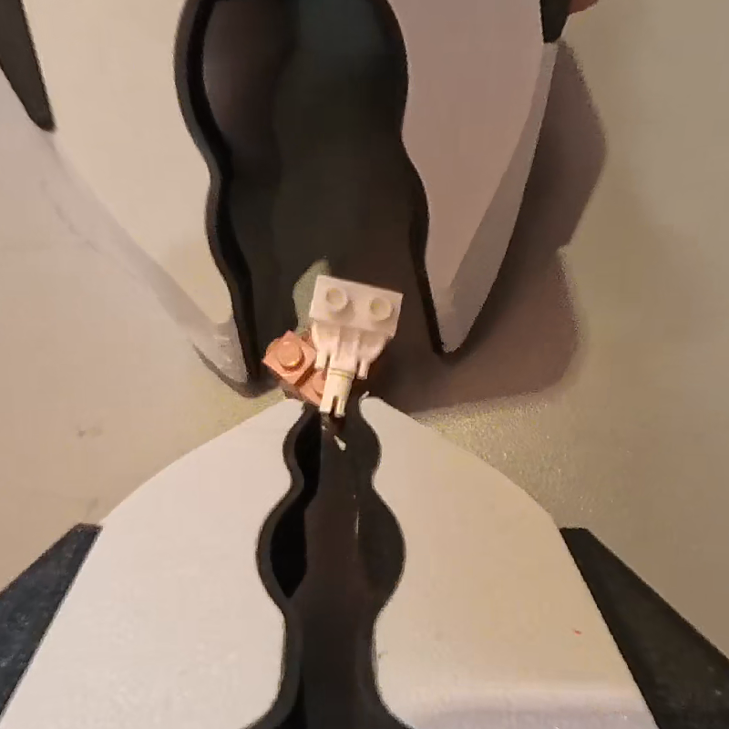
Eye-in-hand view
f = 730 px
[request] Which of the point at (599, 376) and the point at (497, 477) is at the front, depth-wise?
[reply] the point at (497, 477)
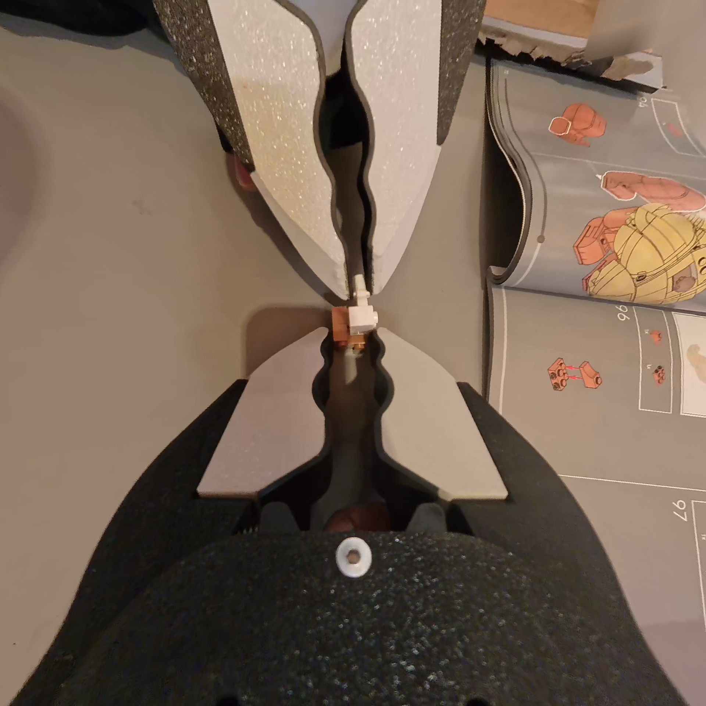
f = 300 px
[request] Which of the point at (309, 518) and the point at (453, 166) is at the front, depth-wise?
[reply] the point at (309, 518)
